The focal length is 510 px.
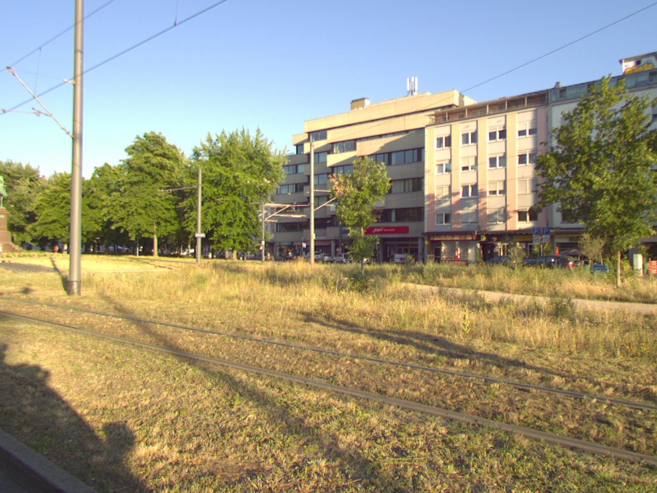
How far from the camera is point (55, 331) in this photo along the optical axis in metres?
9.70

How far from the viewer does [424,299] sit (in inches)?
552

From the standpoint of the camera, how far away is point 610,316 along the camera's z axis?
36.6ft

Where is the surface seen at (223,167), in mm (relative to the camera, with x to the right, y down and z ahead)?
(-12265, -8925, 59391)

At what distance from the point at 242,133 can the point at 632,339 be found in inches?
2232

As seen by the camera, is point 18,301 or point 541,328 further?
point 18,301

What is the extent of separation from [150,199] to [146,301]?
5202 centimetres

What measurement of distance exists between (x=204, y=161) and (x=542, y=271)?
4700cm

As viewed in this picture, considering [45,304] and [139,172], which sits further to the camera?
[139,172]

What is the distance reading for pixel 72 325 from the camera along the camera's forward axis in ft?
34.3

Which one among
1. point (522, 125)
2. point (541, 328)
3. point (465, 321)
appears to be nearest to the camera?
point (541, 328)

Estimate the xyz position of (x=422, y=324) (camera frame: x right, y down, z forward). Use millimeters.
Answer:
(1932, 1557, 10528)

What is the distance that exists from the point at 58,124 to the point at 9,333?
987 centimetres

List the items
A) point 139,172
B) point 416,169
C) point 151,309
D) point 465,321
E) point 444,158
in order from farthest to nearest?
1. point 416,169
2. point 139,172
3. point 444,158
4. point 151,309
5. point 465,321

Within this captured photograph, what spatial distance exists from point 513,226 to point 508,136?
9.37 metres

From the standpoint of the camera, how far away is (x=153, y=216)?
64.8 metres

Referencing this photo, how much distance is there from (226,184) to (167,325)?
160 ft

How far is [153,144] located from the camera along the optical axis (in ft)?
215

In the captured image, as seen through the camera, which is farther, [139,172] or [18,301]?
[139,172]

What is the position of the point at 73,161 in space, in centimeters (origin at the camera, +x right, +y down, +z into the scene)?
(-849, -276, 1690)

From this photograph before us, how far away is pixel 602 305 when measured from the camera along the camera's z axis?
1394 cm

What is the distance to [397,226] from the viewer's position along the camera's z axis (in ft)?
231

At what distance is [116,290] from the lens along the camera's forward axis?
19740 mm
